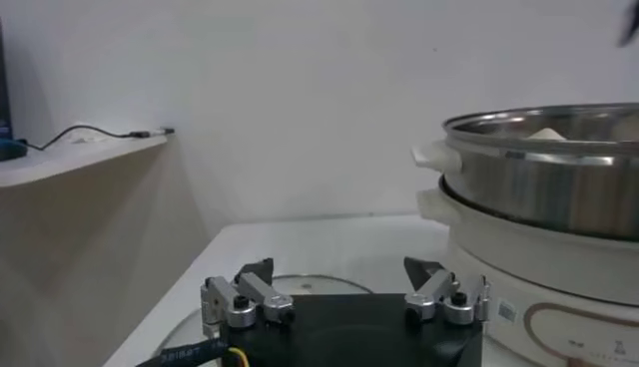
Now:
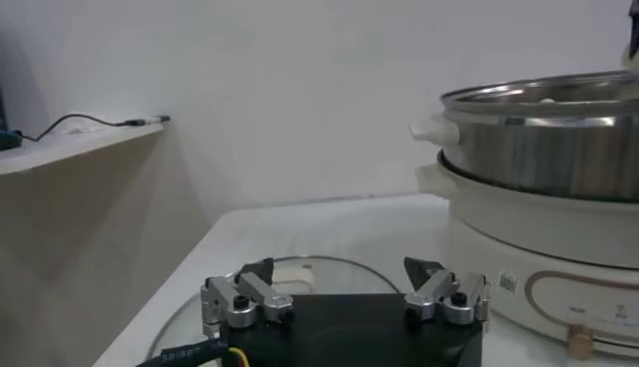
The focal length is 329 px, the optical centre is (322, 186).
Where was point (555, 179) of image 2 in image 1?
[555, 213]
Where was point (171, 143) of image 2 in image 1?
[174, 154]
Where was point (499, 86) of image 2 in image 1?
[501, 113]
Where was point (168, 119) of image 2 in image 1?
[172, 131]
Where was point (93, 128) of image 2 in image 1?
[98, 138]
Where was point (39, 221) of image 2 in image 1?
[38, 228]
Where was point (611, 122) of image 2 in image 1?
[610, 162]
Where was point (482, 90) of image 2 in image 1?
[484, 116]
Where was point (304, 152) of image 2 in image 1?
[305, 168]
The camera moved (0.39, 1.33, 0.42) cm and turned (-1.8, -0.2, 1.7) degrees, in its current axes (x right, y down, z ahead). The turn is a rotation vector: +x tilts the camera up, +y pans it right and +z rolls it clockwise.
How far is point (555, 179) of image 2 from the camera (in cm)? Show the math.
Same point in image 1: (555, 213)
Lens distortion: small
Without the rotation = (555, 213) rotated by (1.8, 0.2, -1.7) degrees = (557, 196)
Disparity in y = 196 - 179 = 17 px
Pixels from centre = 196 - 186 = 10 px
Depth = (focal length * move down - pixels from centre * move ahead) / disparity = (329 * 1.33 - 10 * 0.42) / 17 = (437.57 - 4.2) / 17 = 433.37 / 17 = 25.5 cm
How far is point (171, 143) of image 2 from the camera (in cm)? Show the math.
Same point in image 1: (174, 154)
Lens distortion: small
Without the rotation = (174, 154) rotated by (1.8, 0.2, -1.7) degrees = (174, 148)
Disparity in y = 148 - 143 = 5 px, too small to triangulate
Estimated depth ~ 70.2 cm
